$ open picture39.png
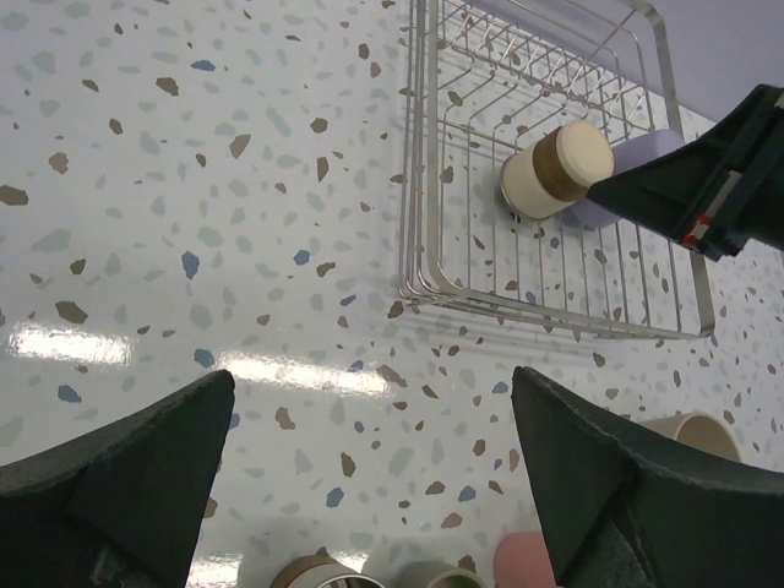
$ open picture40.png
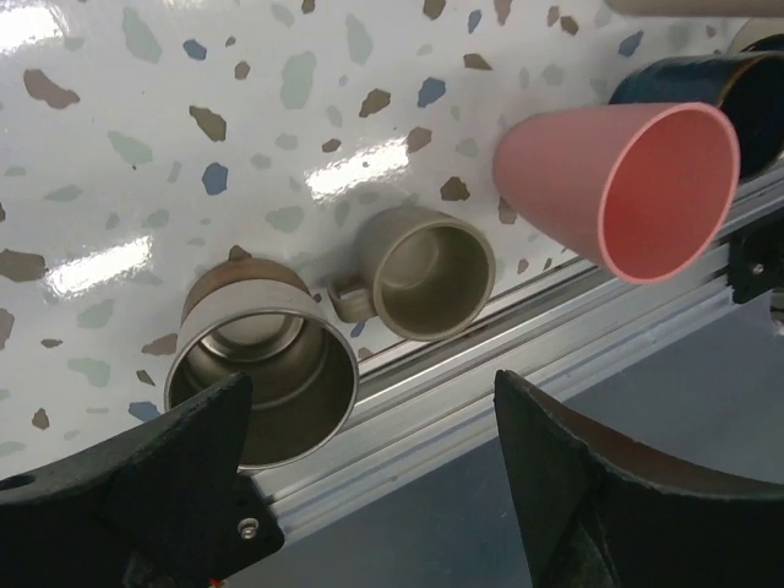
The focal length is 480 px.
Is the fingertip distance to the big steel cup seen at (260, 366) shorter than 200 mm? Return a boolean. true
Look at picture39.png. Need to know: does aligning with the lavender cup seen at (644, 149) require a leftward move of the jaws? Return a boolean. false
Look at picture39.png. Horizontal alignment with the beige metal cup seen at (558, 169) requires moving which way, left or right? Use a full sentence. Relative to the end effector, the beige metal cup seen at (558, 169) falls on the right.
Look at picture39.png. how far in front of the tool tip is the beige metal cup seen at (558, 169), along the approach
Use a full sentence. The gripper's remaining advance to be level with the beige metal cup seen at (558, 169) is 294 mm.
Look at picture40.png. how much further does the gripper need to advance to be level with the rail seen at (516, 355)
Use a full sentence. The remaining forward travel before the fingers are even with the rail seen at (516, 355) is 120 mm.
